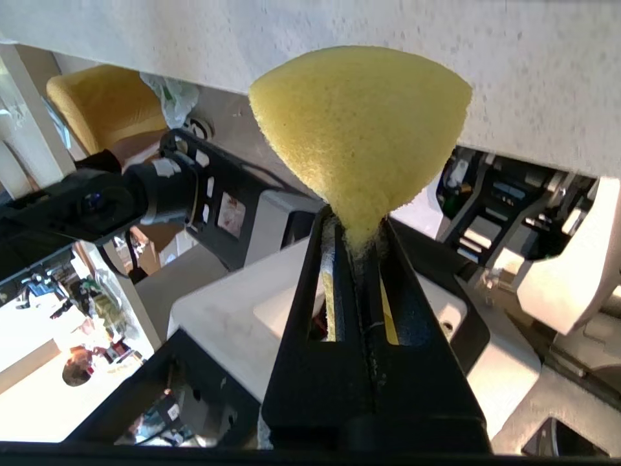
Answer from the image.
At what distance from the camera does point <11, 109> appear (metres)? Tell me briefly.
About 1.13 m from the camera.
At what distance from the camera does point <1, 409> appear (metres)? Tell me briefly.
About 3.25 m from the camera.
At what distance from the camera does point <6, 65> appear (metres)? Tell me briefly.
About 0.99 m from the camera.
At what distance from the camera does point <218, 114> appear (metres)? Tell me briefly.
About 2.04 m from the camera.
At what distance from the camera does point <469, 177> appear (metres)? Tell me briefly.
About 1.03 m from the camera.
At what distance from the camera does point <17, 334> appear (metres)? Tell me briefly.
About 3.65 m from the camera.
